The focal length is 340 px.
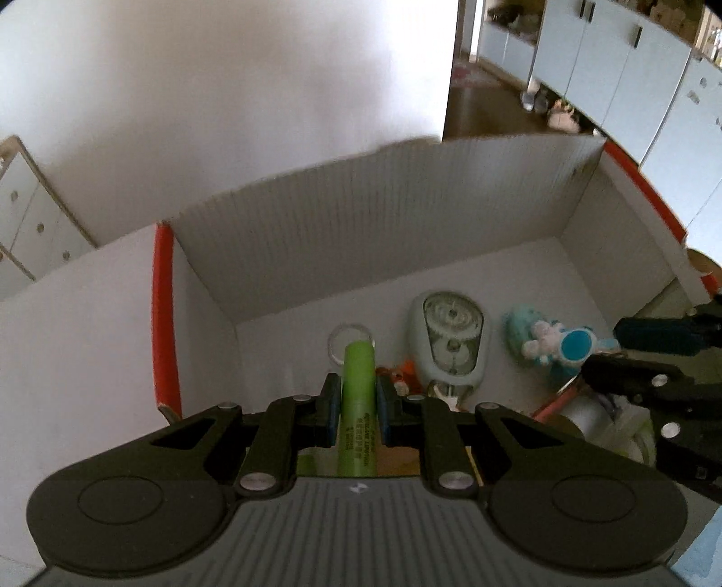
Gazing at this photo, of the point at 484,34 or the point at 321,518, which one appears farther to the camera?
the point at 484,34

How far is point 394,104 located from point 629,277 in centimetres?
95.8

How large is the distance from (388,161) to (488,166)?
0.205 ft

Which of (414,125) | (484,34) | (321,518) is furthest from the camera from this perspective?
(484,34)

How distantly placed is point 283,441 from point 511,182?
0.190 m

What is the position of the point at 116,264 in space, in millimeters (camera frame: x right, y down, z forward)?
(-234, -34, 264)

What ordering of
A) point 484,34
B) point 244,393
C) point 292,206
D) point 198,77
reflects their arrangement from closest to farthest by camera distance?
point 292,206 → point 244,393 → point 198,77 → point 484,34

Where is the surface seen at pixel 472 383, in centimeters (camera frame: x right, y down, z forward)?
(5.7, 4.2, 15.8)

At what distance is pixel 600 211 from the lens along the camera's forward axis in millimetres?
196

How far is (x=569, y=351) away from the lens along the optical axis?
0.505 feet

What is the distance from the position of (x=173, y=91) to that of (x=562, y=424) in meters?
0.968

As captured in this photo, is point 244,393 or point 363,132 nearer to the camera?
point 244,393

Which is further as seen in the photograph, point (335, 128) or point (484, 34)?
point (484, 34)

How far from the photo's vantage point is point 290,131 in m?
0.898

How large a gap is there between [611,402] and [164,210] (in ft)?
3.815

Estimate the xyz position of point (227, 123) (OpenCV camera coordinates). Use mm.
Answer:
(-363, -488, 794)

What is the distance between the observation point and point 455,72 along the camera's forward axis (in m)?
1.994

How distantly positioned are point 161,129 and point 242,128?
9.36 inches

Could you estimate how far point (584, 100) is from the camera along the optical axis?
1407 mm

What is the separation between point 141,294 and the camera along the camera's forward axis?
246mm

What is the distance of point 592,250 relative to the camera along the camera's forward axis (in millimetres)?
216

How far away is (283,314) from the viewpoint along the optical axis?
0.227 m

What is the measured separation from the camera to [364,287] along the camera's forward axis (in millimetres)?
235
